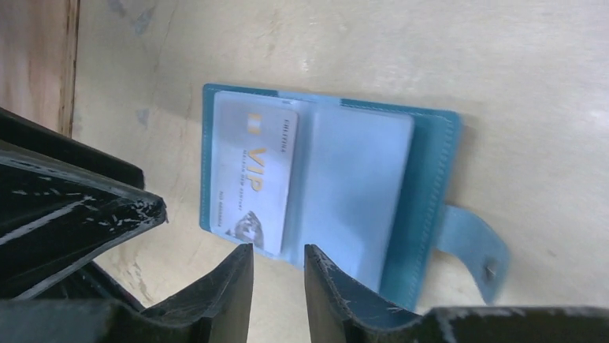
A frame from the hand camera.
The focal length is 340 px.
To bring the wooden board at <23, 31> to the middle of the view, should the image content be dragged left or right?
right

Suppose a robot must pull the wooden board at <23, 31>, not push it, so it lines up with the image centre. Which side of the wooden board at <23, 31> should the gripper hold, right or left?
right

